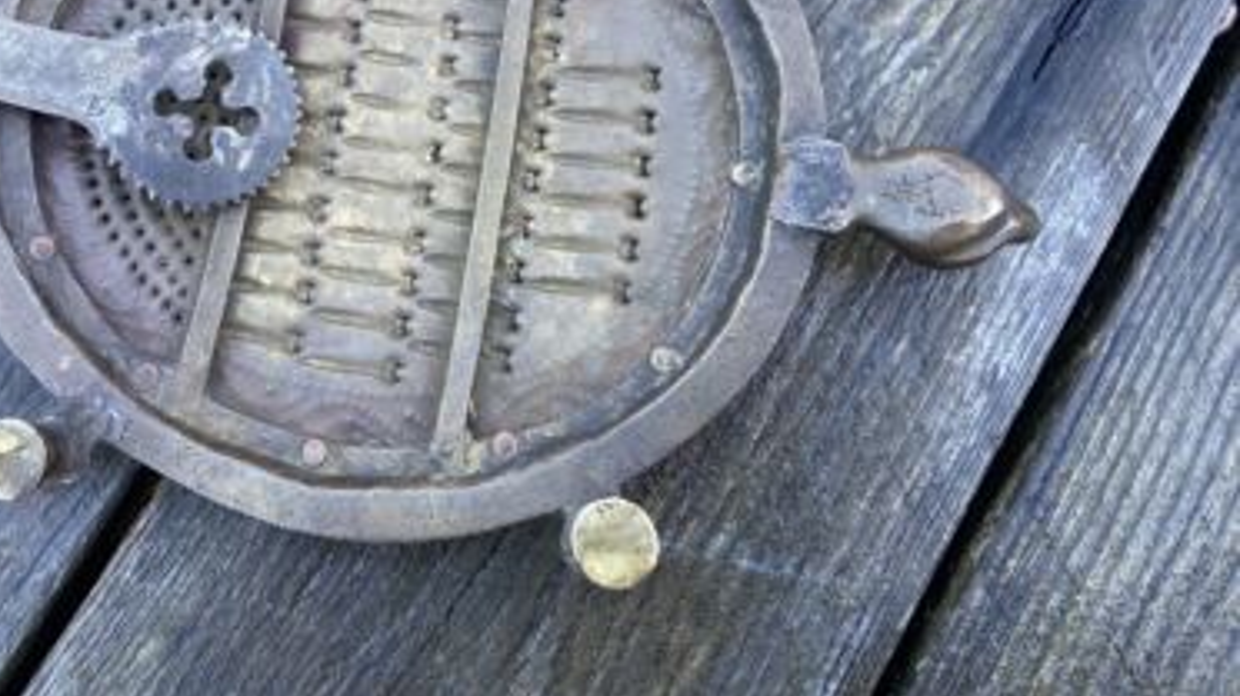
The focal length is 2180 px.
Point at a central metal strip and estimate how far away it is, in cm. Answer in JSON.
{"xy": [495, 164], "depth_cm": 50.7}
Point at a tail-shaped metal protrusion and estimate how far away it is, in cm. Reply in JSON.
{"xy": [901, 201], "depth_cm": 48.3}
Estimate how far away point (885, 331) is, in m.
0.517
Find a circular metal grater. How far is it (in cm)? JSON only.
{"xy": [405, 141], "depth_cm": 51.5}
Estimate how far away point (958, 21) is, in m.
0.528
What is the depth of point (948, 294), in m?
0.518
